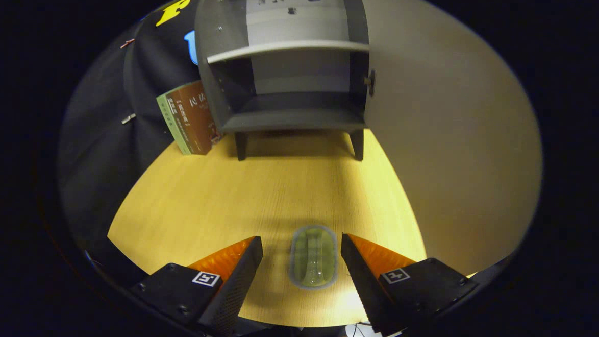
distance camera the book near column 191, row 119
Looks like 37.0 centimeters.
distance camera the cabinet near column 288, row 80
Looks like 46.2 centimeters.
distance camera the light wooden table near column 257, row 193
Looks like 32.9 centimeters.
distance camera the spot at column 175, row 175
Looks like 39.3 centimeters.
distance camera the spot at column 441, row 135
Looks like 10.6 centimeters.
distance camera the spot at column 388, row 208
Looks like 27.7 centimeters.
